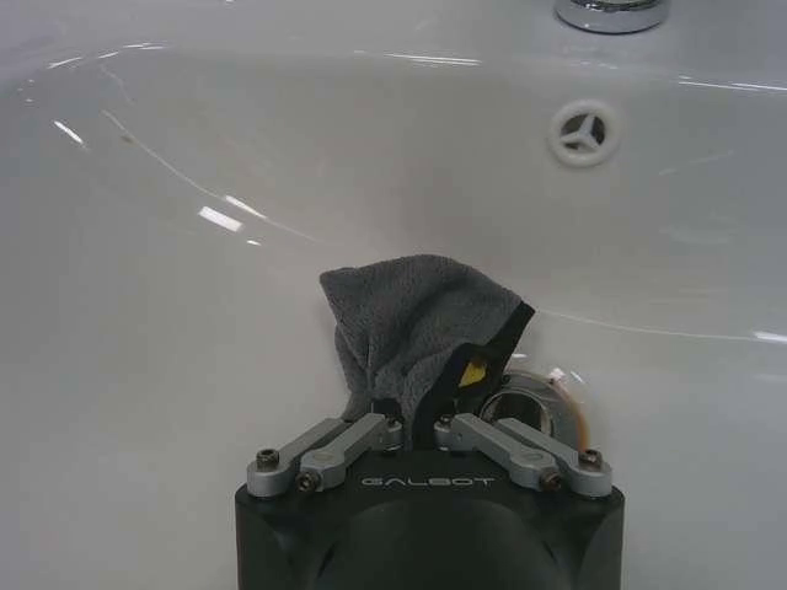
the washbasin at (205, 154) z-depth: 26.9 cm
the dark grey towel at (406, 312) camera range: 20.5 cm
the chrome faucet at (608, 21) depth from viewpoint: 20.0 cm
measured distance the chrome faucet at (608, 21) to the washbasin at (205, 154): 21.0 cm
